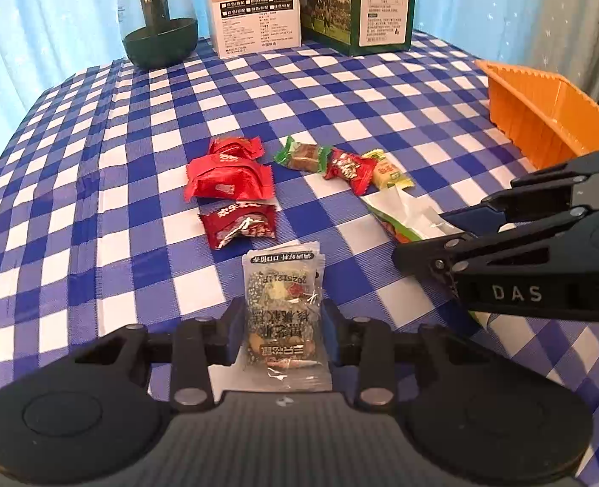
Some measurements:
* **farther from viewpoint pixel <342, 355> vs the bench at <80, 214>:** The bench at <80, 214>.
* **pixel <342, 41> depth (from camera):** 40 cm.
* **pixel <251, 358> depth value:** 14 cm.
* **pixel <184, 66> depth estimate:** 40 cm.
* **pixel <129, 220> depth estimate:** 22 cm.
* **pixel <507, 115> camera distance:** 27 cm.
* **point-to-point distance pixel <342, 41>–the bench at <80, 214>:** 41 cm.
